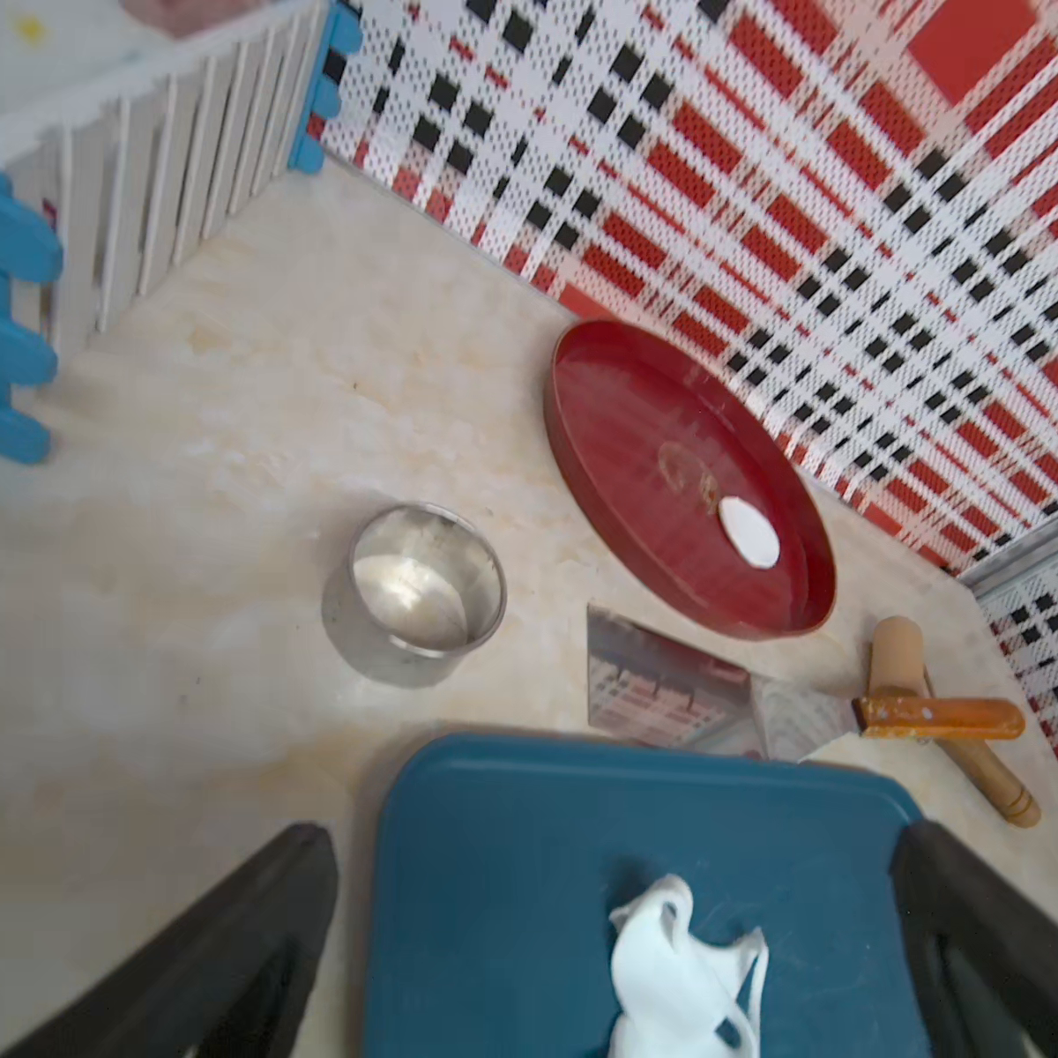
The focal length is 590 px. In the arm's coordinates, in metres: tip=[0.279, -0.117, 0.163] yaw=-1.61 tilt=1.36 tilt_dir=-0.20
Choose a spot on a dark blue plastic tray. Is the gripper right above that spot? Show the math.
Dark blue plastic tray: pixel (530, 831)
Spot straight below the gripper: (314, 1023)
Error right in the picture ≈ 0.064 m
Error up in the picture ≈ 0.064 m
Picture right, in the arm's axes = (cos(yaw), sin(yaw)) = (cos(-1.61), sin(-1.61)) = (-0.039, -0.999)
Picture up, in the arm's axes = (-sin(yaw), cos(yaw)) = (0.999, -0.039)
Move = error right * picture right + error up * picture up = 0.064 * (-0.039, -0.999) + 0.064 * (0.999, -0.039) = (0.061, -0.066) m
New position = tip + move = (0.279, -0.117) + (0.061, -0.066) = (0.340, -0.183) m
Length of the move = sqrt(0.061^2 + (-0.066)^2) = 0.090 m
Lined up (within 0.02 m)? 0.090 >= 0.02, so no
